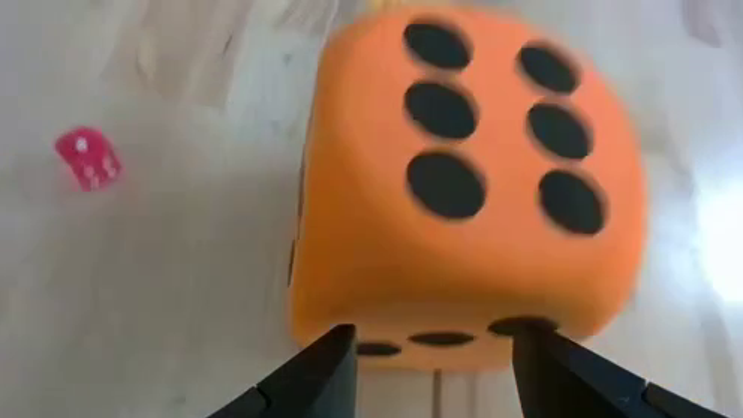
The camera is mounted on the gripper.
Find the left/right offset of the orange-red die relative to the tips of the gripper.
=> Lining my fingers up with the orange-red die takes a sideways move of 0.4 centimetres to the right.
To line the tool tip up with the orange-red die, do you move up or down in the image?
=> Going by the hand-eye camera, the hand must shift toward the orange-red die up.
